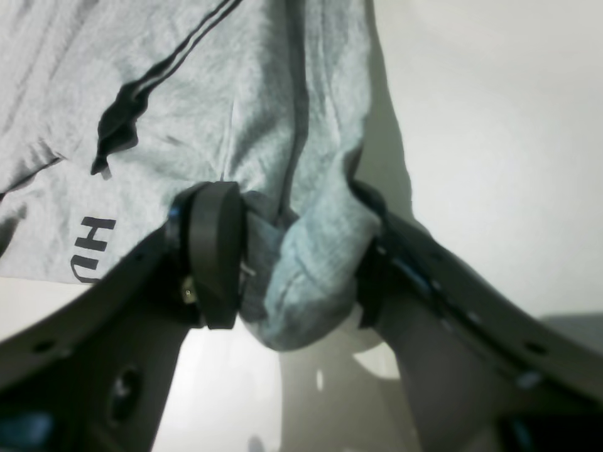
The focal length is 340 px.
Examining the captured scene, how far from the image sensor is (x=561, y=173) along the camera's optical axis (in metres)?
0.086

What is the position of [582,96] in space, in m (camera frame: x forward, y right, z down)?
(0.086, 0.072, -0.033)

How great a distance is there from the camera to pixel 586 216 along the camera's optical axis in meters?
0.083

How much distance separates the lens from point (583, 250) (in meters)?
0.083

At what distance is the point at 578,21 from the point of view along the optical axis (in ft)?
0.288

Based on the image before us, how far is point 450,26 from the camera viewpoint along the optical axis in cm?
10.7

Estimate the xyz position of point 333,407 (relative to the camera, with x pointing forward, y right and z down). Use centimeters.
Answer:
(11.8, 1.1, 6.2)

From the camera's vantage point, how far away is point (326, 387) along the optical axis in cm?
12.0

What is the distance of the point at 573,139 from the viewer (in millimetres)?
86

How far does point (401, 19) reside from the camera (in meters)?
0.117

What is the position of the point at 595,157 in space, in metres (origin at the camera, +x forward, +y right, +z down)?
(0.083, 0.073, -0.017)

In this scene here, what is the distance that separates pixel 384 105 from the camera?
0.373ft
